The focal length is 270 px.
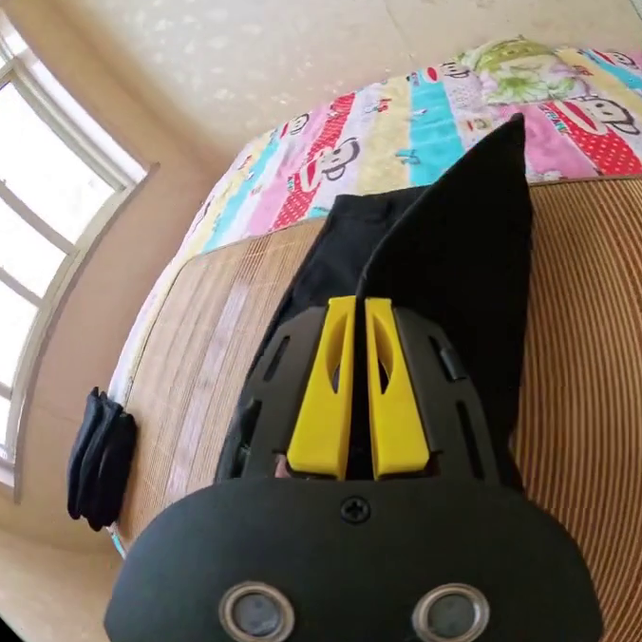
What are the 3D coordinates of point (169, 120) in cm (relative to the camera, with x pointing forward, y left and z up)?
(119.0, 95.1, 115.6)

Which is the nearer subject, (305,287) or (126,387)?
(305,287)

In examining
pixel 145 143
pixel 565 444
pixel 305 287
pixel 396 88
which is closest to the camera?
pixel 565 444

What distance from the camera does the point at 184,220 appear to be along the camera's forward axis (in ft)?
4.671

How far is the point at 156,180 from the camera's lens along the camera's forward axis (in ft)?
4.159

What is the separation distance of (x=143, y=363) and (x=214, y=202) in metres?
0.691

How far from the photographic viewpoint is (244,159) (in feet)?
3.671

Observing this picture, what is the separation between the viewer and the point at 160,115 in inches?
45.47

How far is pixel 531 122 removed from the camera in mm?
341

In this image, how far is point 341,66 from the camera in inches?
31.09

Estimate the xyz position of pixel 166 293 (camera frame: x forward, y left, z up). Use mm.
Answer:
(851, 537, 86)

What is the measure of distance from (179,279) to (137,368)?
1.050 feet

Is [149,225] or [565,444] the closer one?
[565,444]

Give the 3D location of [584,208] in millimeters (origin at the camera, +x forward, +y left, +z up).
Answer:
(234, -365, 155)

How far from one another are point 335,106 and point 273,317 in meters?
0.950

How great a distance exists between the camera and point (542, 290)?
24.1 cm

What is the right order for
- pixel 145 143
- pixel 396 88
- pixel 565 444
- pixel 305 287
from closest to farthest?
pixel 565 444 → pixel 305 287 → pixel 396 88 → pixel 145 143

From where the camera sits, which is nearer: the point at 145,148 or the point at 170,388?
the point at 170,388

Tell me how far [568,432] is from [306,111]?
1.410 m

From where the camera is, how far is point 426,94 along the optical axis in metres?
0.578

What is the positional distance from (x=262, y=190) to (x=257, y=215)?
0.141 metres

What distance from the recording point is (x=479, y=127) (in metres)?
0.415

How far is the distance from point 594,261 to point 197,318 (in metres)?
0.771
